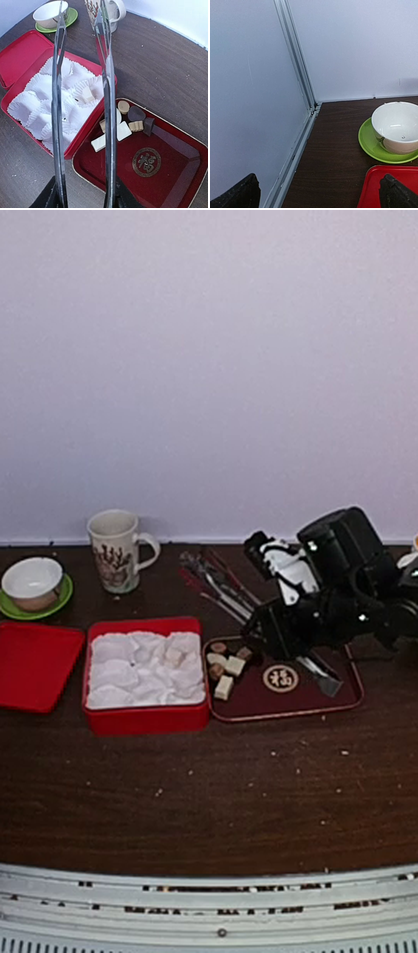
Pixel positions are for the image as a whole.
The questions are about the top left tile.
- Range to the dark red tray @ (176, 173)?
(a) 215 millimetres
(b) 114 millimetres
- a
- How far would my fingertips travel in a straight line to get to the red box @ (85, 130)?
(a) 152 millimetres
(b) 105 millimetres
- a
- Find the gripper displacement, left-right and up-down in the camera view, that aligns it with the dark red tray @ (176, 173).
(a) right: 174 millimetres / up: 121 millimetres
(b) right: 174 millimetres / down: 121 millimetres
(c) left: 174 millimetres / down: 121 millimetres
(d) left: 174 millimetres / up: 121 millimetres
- b
